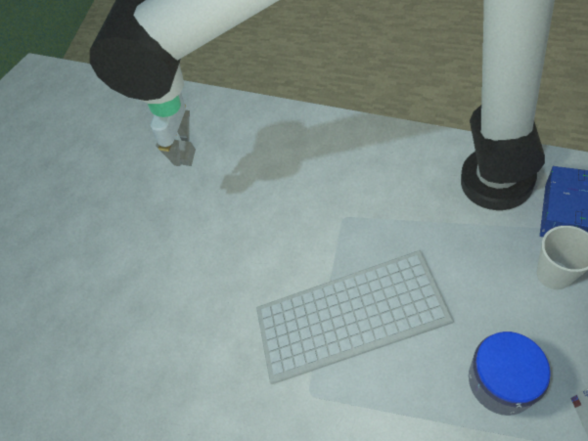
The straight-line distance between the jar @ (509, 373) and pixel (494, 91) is 354 millimetres.
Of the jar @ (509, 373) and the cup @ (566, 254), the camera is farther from the cup.
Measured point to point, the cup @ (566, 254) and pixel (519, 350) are 211 millimetres apart.
